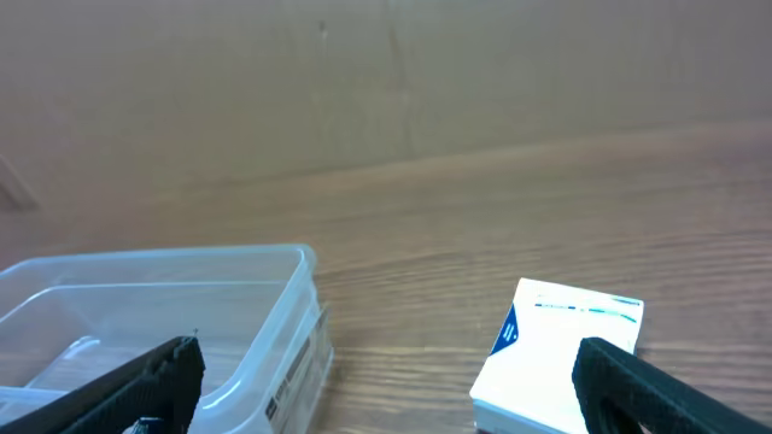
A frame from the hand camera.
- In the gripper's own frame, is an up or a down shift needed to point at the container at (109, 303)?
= down
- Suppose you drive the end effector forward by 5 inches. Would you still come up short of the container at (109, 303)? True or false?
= True
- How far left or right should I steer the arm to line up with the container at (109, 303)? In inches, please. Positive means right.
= -10.8
